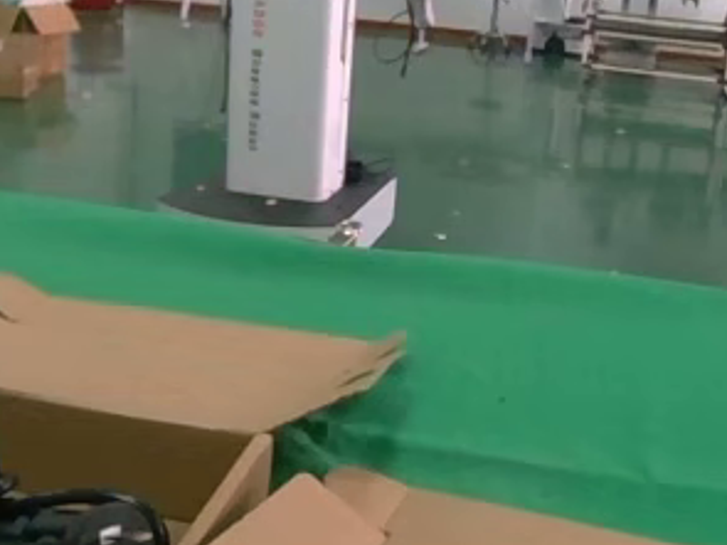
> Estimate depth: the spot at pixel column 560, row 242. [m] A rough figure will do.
About 3.3 m.
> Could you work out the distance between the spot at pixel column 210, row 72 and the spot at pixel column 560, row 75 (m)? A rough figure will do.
Estimated: 2.1 m.
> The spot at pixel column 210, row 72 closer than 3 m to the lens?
no
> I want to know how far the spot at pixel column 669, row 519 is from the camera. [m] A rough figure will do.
It's 0.5 m away.
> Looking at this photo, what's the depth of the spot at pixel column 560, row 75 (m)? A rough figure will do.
Approximately 5.9 m.
